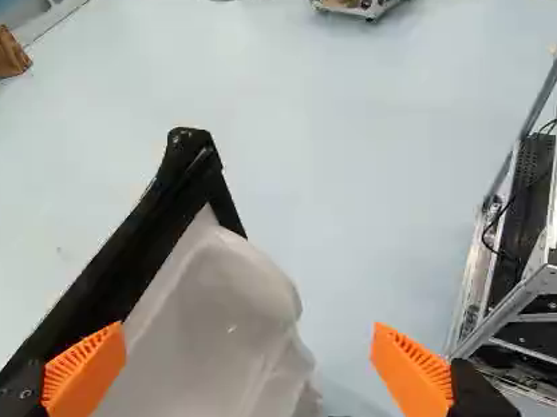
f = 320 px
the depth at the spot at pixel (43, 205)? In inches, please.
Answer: 60.6 in or so.
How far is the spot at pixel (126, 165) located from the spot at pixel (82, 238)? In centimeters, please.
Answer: My estimate is 45.9 cm.
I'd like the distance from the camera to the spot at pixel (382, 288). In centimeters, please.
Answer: About 97.2 cm.
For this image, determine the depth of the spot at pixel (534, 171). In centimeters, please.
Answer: Somewhere near 74.6 cm.
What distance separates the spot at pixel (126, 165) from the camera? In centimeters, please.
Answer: 162.0 cm.
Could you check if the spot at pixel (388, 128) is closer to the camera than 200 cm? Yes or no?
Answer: yes
